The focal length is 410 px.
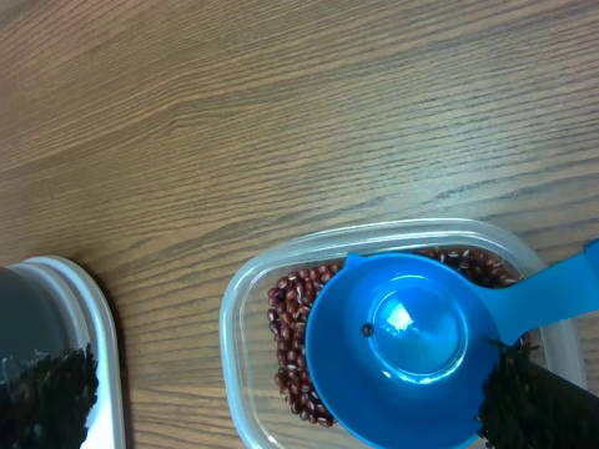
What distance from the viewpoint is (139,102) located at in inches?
13.16

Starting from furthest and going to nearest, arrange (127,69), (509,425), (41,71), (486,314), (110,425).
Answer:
(41,71) > (127,69) > (110,425) > (486,314) > (509,425)

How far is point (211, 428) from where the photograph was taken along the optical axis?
11.82 inches

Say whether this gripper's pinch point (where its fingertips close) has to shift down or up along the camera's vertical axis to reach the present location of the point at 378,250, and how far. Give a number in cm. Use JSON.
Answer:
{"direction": "up", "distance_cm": 2.3}

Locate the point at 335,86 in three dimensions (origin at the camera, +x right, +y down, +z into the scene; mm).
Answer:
(24, -92, 269)

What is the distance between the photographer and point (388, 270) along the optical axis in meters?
0.188

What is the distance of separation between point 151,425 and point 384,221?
9.73 inches

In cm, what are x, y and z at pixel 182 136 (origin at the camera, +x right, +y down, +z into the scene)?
(-9.2, -6.9, 31.6)

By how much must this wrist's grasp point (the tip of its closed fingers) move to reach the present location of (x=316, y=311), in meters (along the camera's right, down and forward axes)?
(0.009, 0.007, 0.100)

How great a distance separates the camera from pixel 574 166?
0.708 ft

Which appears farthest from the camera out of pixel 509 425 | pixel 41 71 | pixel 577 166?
pixel 41 71

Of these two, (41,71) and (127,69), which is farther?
(41,71)

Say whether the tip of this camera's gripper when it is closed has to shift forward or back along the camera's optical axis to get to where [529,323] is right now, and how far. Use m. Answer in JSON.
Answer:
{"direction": "forward", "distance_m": 0.058}

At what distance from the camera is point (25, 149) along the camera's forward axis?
0.390 meters

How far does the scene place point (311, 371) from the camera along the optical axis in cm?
19.2

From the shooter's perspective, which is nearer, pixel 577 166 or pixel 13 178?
pixel 577 166

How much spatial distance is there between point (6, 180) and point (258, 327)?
319 mm

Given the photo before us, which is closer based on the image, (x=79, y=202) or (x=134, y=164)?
(x=134, y=164)

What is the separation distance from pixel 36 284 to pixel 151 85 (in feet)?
0.594

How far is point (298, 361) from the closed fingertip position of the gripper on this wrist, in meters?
0.143

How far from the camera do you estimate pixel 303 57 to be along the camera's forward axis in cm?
27.7

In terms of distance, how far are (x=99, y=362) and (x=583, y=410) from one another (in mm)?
331

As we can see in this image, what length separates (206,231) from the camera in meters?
0.305

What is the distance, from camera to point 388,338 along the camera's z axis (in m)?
0.203

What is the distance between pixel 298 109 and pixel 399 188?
0.089 metres

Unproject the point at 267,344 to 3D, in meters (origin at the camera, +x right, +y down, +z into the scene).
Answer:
(-0.022, 0.083, 0.281)

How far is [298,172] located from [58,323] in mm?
210
